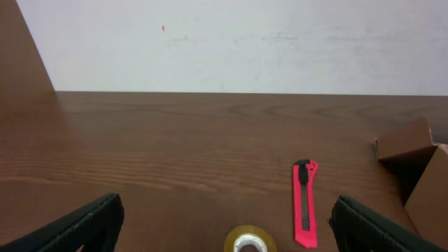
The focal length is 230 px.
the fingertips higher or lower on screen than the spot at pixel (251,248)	higher
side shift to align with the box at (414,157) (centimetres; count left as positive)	-25
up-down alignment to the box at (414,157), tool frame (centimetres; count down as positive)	9
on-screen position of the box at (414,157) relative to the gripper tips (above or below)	above
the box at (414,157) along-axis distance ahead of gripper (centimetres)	18
